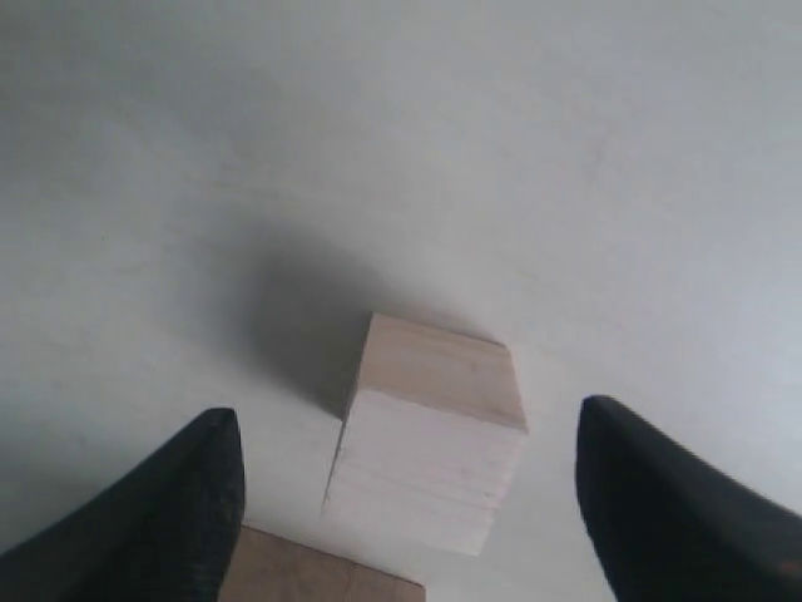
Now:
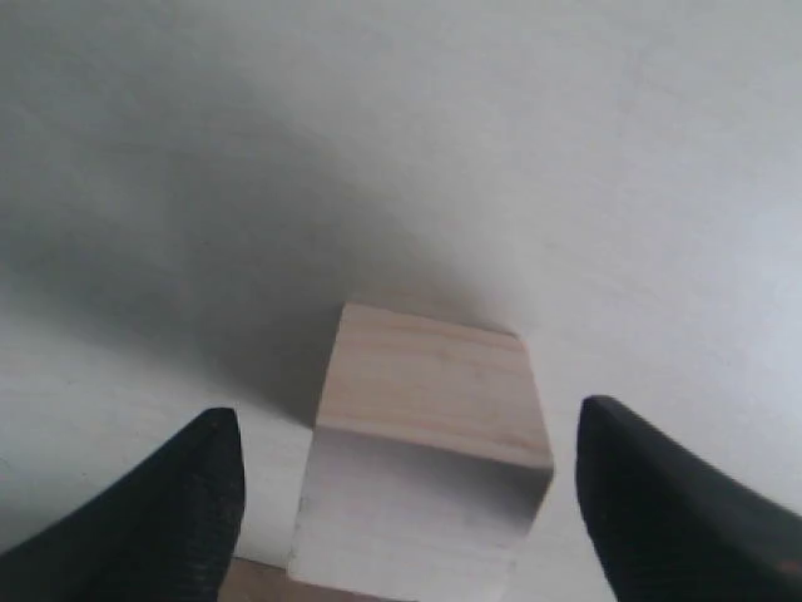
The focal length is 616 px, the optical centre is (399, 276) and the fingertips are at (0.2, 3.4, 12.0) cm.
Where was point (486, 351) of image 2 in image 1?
[479, 354]
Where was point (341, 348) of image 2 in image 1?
[372, 342]
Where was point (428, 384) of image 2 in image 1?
[436, 371]
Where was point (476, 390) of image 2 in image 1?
[472, 378]
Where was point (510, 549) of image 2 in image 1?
[495, 496]
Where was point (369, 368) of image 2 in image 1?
[393, 357]
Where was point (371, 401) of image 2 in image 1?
[396, 379]
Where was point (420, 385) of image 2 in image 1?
[431, 371]
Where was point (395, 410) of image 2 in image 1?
[413, 385]
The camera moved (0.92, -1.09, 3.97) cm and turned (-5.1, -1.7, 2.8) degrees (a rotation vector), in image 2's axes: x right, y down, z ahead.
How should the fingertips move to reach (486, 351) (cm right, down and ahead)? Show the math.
Same point in image 1: (479, 354)
Lens distortion: small
Without the rotation = (479, 354) rotated by (5.1, 1.7, -2.8) degrees = (499, 295)
Disparity in y = 295 - 351 = -56 px
Pixels from centre = 295 - 276 = 19 px
Depth = (focal length · move down - pixels from centre · move ahead) / disparity = (616 · (-1.09) - 19 · 3.97) / (-56) = (-671.44 - 75.43) / (-56) = -746.87 / (-56) = 13.3 cm
Right of the camera = (x - centre x) · depth / focal length = (486 - 399) · 13.3 / 616 = 1.9 cm
Down from the camera = (y - centre y) · depth / focal length = (351 - 276) · 13.3 / 616 = 1.6 cm
Offset = (right, down, depth) - fingertips = (1.9, 1.6, 13.3) - (0.2, 3.4, 12.0) = (1.7, -1.8, 1.3) cm
Between the fingers? no
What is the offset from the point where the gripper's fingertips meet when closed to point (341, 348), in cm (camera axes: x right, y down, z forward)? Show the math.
Same point in image 1: (372, 342)
Lens distortion: small
Without the rotation = (372, 342) rotated by (5.1, 1.7, -2.8) degrees = (392, 288)
Disparity in y = 288 - 348 = -60 px
Pixels from centre = 288 - 276 = 12 px
Depth = (focal length · move down - pixels from centre · move ahead) / disparity = (616 · (-1.09) - 12 · 3.97) / (-60) = (-671.44 - 47.64) / (-60) = -719.08 / (-60) = 12.0 cm
Right of the camera = (x - centre x) · depth / focal length = (341 - 399) · 12.0 / 616 = -1.1 cm
Down from the camera = (y - centre y) · depth / focal length = (348 - 276) · 12.0 / 616 = 1.4 cm
Offset = (right, down, depth) - fingertips = (-1.1, 1.4, 12.0) - (0.2, 3.4, 12.0) = (-1.3, -2.0, 0.0) cm
Between the fingers? no
